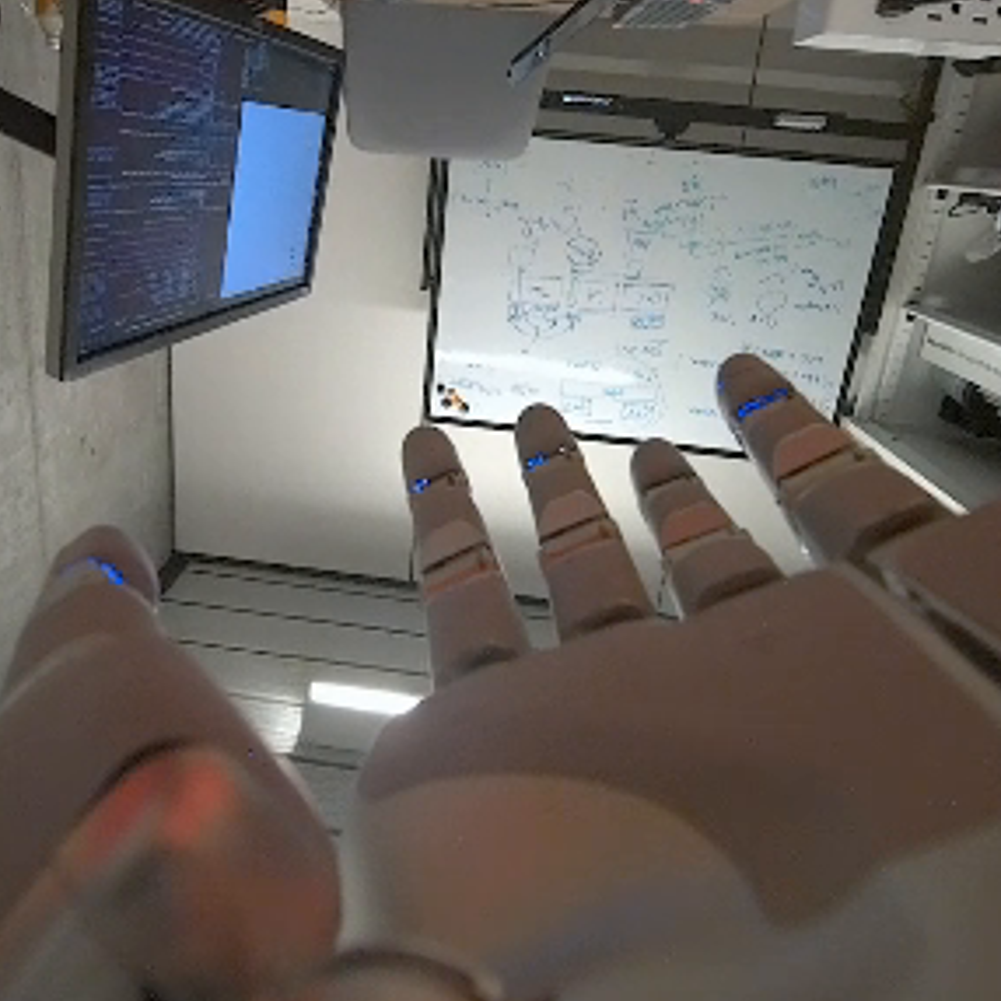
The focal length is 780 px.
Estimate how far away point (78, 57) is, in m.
0.705
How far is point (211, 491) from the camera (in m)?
2.785
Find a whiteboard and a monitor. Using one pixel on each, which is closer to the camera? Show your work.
Whiteboard: at (638, 260), depth ≈ 212.4 cm
Monitor: at (201, 89), depth ≈ 89.7 cm
Compare the depths: 89.7 < 212.4
Closer: monitor
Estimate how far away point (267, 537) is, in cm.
281.7
